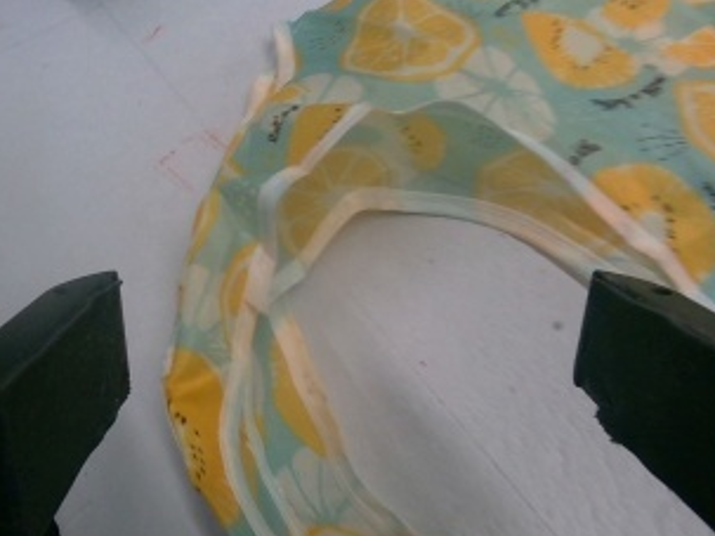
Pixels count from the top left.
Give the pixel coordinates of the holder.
no holder in view

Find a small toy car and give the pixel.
no small toy car visible

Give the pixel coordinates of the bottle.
no bottle visible

